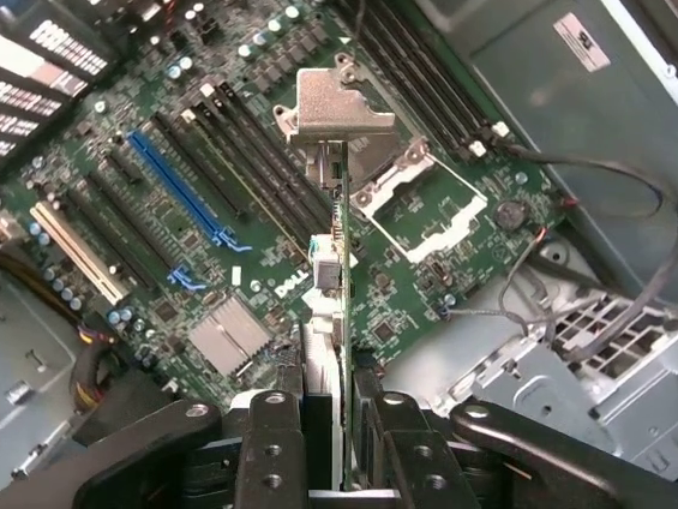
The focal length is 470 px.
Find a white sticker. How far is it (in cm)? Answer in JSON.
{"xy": [569, 28], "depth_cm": 22.5}
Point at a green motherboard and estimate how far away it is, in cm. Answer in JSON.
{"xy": [198, 94], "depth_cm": 32.5}
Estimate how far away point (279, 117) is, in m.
0.328
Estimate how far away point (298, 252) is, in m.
0.337
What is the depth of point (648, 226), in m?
0.282
